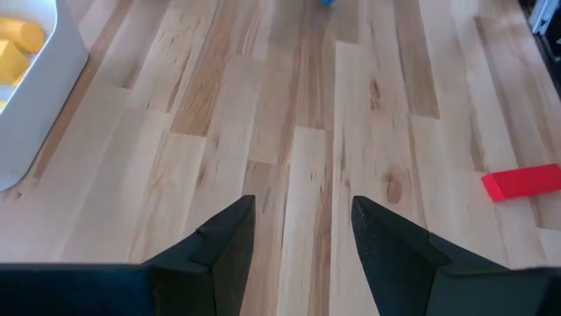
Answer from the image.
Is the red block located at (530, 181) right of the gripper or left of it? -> right
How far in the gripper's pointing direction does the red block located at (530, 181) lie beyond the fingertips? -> 0.182 meters
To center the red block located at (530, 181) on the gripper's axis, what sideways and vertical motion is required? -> 0.258 meters to the right; 0.069 meters down
